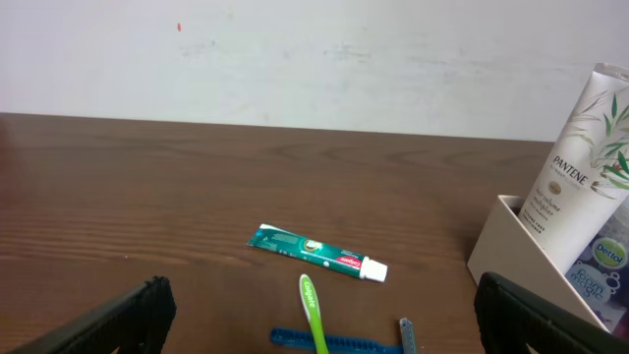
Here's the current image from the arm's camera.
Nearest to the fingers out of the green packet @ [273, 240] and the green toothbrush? The green toothbrush.
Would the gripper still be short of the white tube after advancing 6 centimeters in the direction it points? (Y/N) Y.
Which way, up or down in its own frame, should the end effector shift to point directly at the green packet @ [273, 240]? Down.
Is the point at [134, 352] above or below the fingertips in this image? Below.
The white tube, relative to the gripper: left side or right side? Right.
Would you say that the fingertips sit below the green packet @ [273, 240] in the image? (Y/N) Y.
